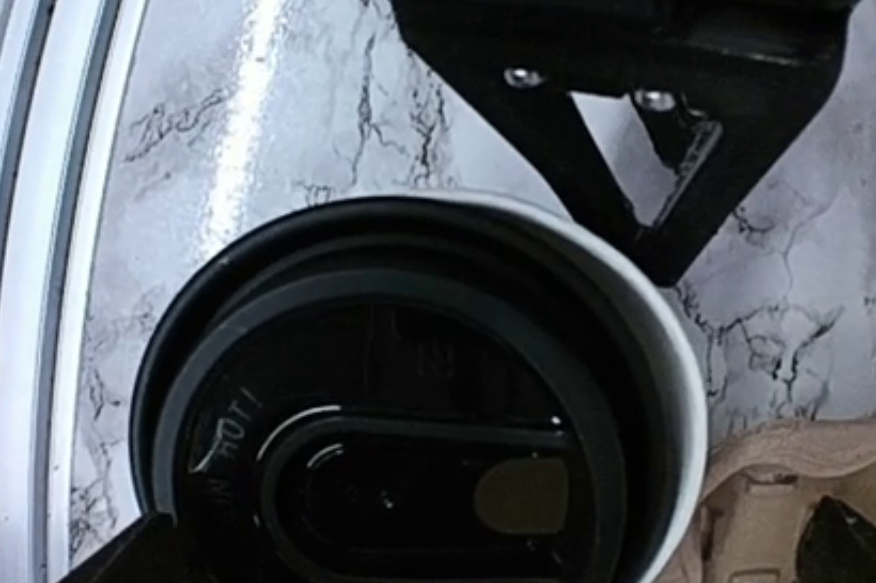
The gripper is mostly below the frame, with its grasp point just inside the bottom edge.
gripper-frame in-plane gripper move to the black lid near x=398, y=438: Left by 14 millimetres, then up by 10 millimetres.
the black lid near x=398, y=438 forward offset from the fingertips along the gripper's axis: 16 millimetres.
